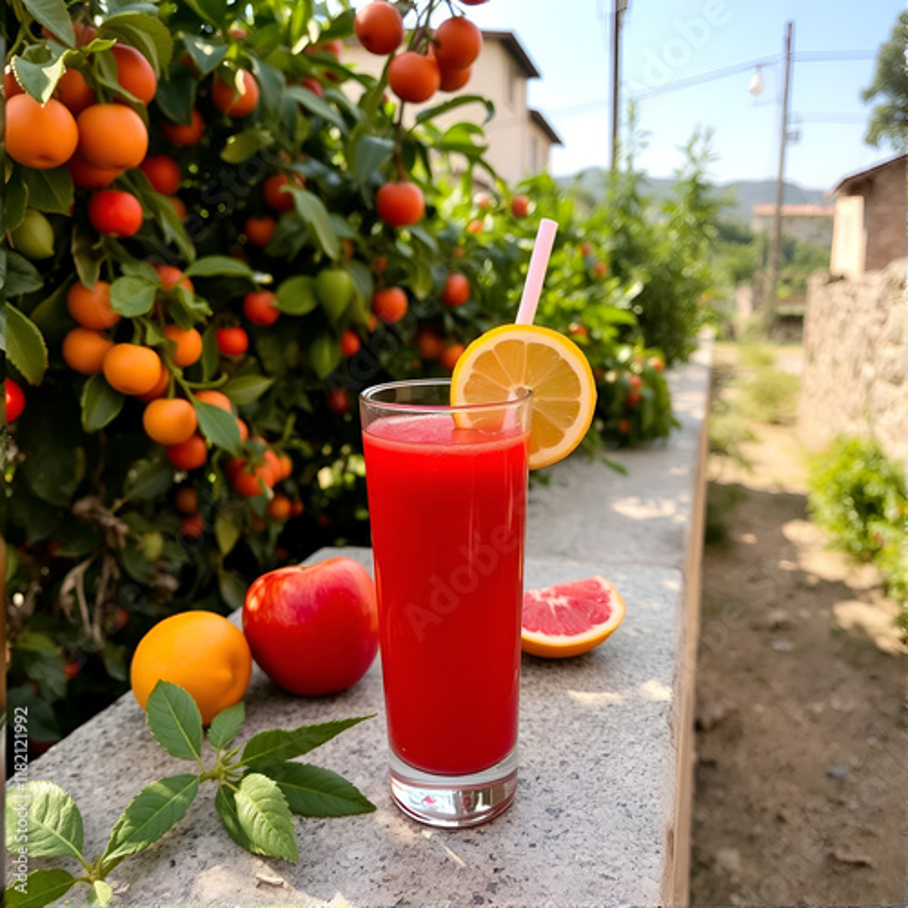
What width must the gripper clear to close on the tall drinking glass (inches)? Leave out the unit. 2.1
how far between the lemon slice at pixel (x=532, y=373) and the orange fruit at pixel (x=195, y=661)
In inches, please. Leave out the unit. 7.4
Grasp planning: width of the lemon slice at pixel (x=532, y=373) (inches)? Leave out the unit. 2.2
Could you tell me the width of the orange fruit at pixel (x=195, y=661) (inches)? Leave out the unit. 2.0
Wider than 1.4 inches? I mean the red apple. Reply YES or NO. YES.
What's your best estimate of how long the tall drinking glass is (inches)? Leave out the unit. 6.6
